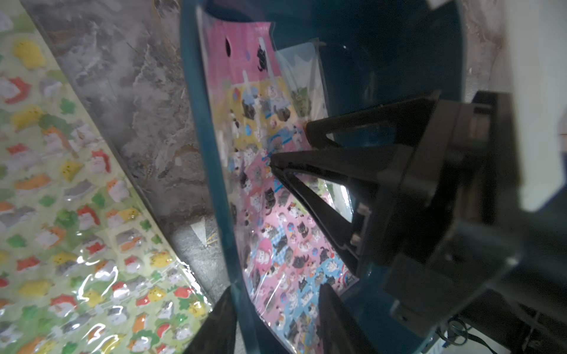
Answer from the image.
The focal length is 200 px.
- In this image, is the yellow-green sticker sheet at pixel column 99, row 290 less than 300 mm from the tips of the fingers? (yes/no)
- yes
